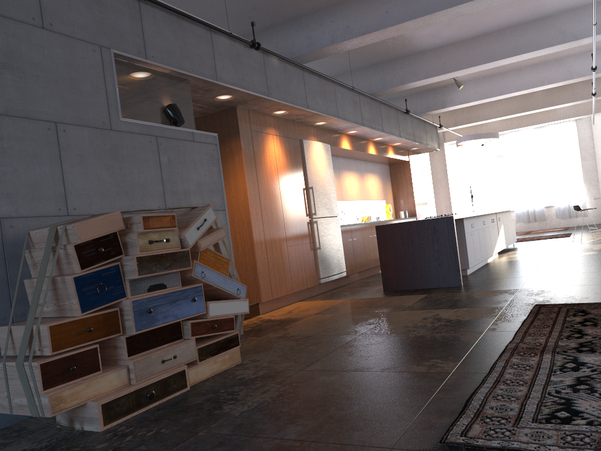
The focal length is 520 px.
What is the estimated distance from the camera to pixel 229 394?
3.38 metres

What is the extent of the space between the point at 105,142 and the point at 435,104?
9.48 metres

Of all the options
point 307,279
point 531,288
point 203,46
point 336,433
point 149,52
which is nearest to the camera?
point 336,433

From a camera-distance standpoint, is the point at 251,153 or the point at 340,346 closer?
the point at 340,346

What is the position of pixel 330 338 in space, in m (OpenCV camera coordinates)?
(0.07, 0.92, 4.73)

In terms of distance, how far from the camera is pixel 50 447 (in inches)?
111

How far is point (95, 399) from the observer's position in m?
3.06

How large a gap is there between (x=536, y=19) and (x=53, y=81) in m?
7.58

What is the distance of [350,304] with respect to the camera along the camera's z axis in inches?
263

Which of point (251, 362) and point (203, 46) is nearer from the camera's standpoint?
point (251, 362)

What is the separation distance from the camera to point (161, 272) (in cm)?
356

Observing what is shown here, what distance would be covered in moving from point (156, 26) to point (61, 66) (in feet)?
4.07

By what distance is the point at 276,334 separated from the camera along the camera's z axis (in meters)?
5.27

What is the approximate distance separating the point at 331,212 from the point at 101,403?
6001mm

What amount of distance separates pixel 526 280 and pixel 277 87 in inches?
161

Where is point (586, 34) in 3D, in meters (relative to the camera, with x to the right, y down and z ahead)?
(4.14, -3.19, 8.18)

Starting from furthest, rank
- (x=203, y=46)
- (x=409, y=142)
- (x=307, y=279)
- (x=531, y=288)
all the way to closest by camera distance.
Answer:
1. (x=409, y=142)
2. (x=307, y=279)
3. (x=531, y=288)
4. (x=203, y=46)

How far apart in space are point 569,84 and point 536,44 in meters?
5.83

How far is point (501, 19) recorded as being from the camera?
8.28 meters

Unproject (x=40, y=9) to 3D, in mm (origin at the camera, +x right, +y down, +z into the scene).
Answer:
(-2083, -1681, 3839)

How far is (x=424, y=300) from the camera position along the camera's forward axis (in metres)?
6.20

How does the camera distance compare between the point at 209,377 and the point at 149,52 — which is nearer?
the point at 209,377

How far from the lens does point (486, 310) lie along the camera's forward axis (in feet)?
16.8
